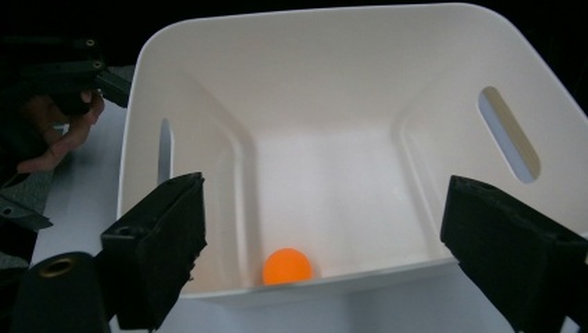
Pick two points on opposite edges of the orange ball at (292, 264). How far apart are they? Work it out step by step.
Physical span ≈ 3.9 cm
Edges: (264, 268), (310, 263)
Apparent span = √((310 - 264)² + (268 - 263)²) = 46 px
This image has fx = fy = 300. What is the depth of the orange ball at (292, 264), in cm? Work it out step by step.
Depth = focal length · physical span / apparent span = 300 · 3.9 / 46 = 25.4 cm
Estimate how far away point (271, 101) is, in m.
0.289
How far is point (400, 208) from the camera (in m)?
0.300
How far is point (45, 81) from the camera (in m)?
0.206
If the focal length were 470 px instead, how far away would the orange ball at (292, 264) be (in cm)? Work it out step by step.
Depth = focal length · physical span / apparent span = 470 · 3.9 / 46 = 39.8 cm
